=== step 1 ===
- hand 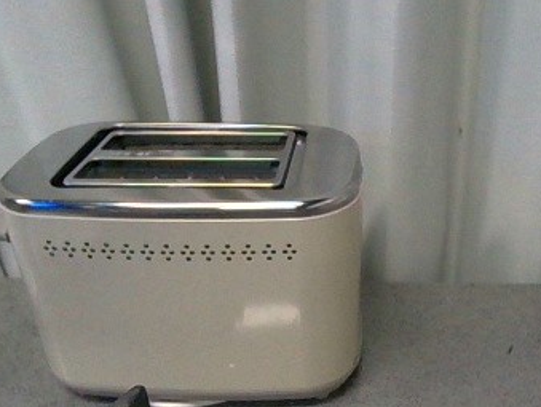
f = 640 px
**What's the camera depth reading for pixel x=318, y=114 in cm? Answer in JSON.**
{"value_cm": 64.0}

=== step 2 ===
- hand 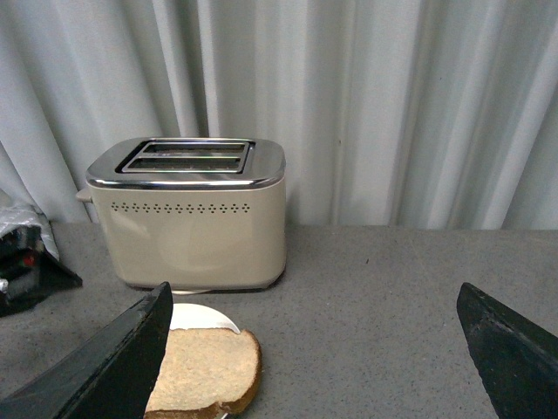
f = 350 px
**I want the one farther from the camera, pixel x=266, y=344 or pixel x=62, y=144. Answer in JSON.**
{"value": "pixel x=62, y=144"}

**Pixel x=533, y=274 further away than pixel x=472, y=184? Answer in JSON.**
{"value": false}

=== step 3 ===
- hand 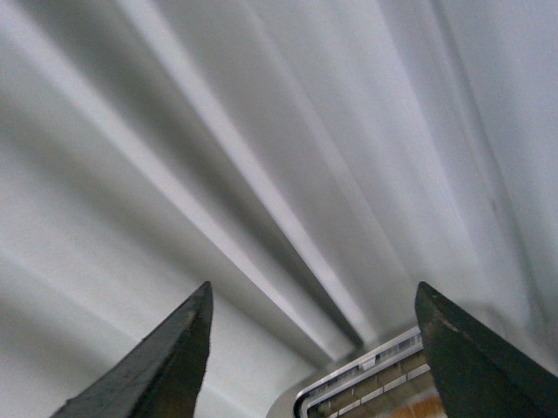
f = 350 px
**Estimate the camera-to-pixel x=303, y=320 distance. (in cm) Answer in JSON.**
{"value_cm": 37.2}

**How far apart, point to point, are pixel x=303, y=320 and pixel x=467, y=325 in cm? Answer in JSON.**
{"value_cm": 30.7}

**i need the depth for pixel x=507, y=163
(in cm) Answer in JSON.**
{"value_cm": 37.8}

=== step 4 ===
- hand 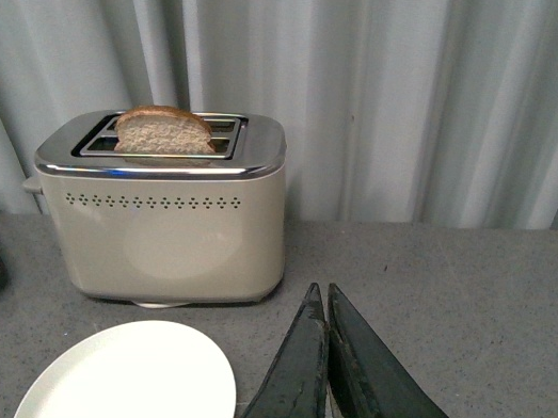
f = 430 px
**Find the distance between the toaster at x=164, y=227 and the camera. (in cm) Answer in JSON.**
{"value_cm": 42.0}

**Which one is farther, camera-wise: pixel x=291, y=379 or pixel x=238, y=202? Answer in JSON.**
{"value": "pixel x=238, y=202"}

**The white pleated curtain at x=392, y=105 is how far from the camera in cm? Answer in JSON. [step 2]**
{"value_cm": 54.7}

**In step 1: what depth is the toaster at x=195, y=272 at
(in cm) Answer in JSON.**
{"value_cm": 43.2}

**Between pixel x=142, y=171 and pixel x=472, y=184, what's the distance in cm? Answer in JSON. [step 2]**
{"value_cm": 56.2}

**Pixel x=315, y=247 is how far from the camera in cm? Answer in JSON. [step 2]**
{"value_cm": 59.6}

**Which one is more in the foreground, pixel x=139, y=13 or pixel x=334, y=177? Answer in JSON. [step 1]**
{"value": "pixel x=334, y=177"}

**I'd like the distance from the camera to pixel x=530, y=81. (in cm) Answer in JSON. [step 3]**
{"value_cm": 32.0}

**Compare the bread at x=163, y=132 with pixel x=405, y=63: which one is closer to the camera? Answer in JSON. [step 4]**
{"value": "bread at x=163, y=132"}

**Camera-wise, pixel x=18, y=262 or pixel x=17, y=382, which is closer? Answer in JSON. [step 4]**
{"value": "pixel x=17, y=382"}

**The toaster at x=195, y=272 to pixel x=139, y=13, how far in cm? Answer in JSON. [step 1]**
{"value_cm": 26.9}

